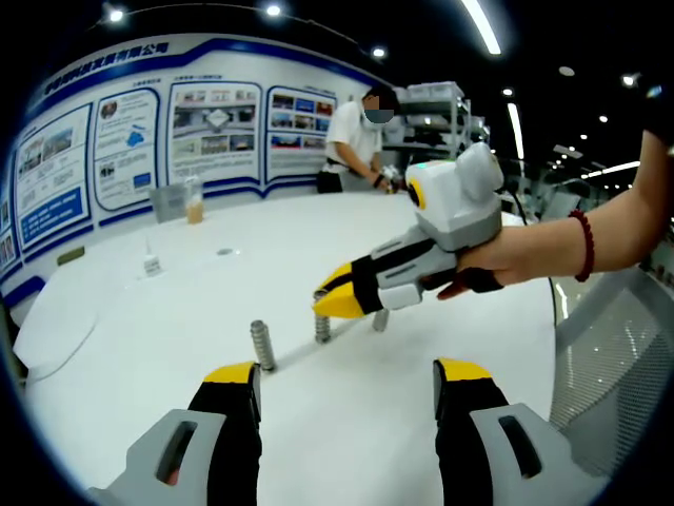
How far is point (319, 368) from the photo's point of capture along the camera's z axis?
19.4 centimetres

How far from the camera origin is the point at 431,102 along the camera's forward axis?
1860 mm

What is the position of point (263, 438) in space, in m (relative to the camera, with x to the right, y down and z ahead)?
(-0.060, 0.136, 0.120)

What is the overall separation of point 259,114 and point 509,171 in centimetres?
567.6

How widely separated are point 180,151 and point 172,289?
1903 millimetres

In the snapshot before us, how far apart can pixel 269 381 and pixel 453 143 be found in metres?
2.331

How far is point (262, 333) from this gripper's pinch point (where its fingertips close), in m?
0.085

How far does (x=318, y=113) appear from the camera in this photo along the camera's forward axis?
226.8 cm

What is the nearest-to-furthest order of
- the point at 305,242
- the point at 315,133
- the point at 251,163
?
the point at 305,242, the point at 251,163, the point at 315,133

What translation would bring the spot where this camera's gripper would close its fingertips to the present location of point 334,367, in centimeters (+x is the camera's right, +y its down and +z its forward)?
(-1.1, 4.6, 8.1)

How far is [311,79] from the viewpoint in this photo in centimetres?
199.9

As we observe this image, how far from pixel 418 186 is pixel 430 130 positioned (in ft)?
12.865

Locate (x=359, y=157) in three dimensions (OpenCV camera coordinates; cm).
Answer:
(12.5, -73.2, 150.7)

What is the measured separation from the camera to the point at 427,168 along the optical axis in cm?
14.4

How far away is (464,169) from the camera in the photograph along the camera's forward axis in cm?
12.7

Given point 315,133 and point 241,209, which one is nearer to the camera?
point 241,209

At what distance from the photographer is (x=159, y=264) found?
1.080ft

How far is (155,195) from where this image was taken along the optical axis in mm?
1028

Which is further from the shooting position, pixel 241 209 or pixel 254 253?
pixel 241 209

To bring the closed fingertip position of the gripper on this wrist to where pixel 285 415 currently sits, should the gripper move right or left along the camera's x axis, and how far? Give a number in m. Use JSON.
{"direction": "left", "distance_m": 0.049}

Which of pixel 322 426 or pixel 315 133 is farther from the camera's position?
pixel 315 133

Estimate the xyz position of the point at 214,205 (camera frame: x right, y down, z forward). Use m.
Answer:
(-1.255, -0.520, 1.884)

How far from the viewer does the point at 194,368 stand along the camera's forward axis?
0.556 ft

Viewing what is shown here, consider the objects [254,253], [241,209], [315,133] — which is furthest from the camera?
[315,133]

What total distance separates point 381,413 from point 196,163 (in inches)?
87.65

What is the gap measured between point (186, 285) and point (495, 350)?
1.525ft

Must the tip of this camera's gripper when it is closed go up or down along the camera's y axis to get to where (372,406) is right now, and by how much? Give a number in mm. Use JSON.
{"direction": "down", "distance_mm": 65}
